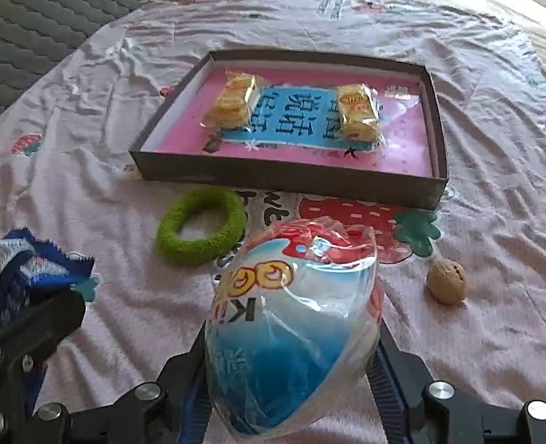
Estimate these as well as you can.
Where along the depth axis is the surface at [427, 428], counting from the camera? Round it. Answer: It's roughly 6 centimeters from the lens.
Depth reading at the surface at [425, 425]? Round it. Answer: It's 6 centimeters away.
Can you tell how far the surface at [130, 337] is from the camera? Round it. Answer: 22 centimeters, roughly.
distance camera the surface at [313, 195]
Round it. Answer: About 30 centimeters.
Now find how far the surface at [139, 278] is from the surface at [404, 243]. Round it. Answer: I get 21 centimeters.
